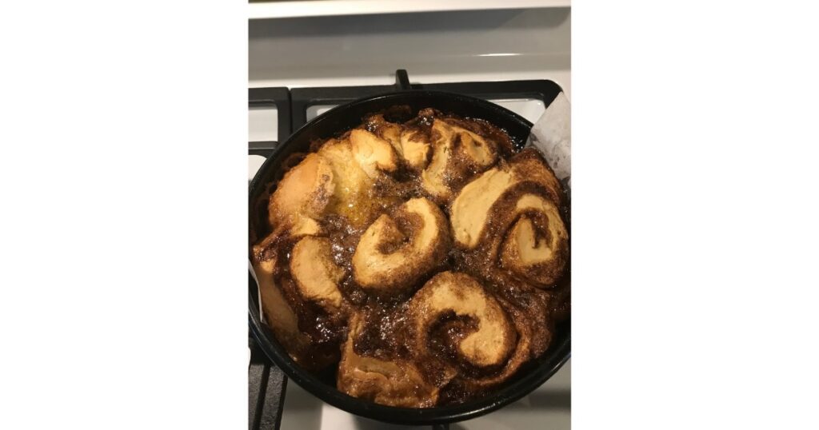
Q: How much distance separates the camera from the cast iron skillet?
A: 49.2 centimetres.
Q: How far back from the spot at pixel (518,348) is the spot at pixel (270,129) along the optical axis?
A: 20.0 centimetres.
Q: Give me the range from the camera to the pan of cinnamon rolls.
A: 46.9 centimetres.
Q: depth from camera for the spot at pixel (462,31)
A: 73.6 centimetres.
Q: please estimate depth for the spot at pixel (375,245)
A: 47.3 centimetres.
Q: Between the spot at pixel (462,31) and the cast iron skillet at (327,380), what's the distance?
A: 40.8 centimetres.
